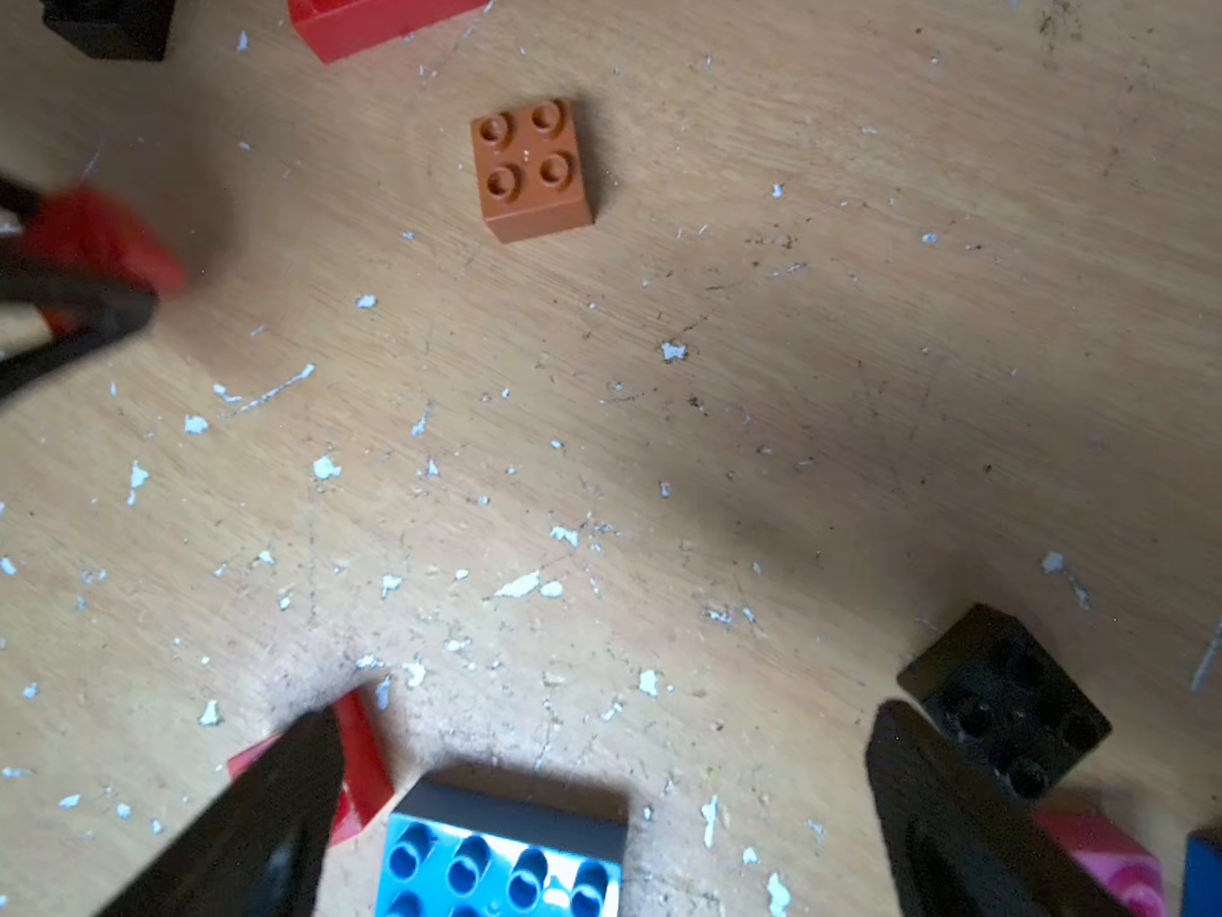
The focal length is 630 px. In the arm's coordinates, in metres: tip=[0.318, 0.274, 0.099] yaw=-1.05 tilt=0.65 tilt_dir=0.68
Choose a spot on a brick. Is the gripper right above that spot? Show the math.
Brick: pixel (524, 142)
Spot straight below the gripper: (627, 626)
Offset right in the image ≈ -0.030 m
Offset up in the image ≈ 0.133 m
Image right, in the arm's axes = (cos(yaw), sin(yaw)) = (cos(-1.05), sin(-1.05)) = (0.498, -0.867)
Image up, in the arm's axes = (-sin(yaw), cos(yaw)) = (0.867, 0.498)
Move = offset right × image right + offset up × image up = -0.030 × (0.498, -0.867) + 0.133 × (0.867, 0.498) = (0.100, 0.092) m
Goal = tip + move = (0.318, 0.274) + (0.100, 0.092) = (0.418, 0.366) m
Length of the move = √(0.100² + 0.092²) = 0.136 m
Lined up (within 0.02 m)? 0.136 ≥ 0.02, so no
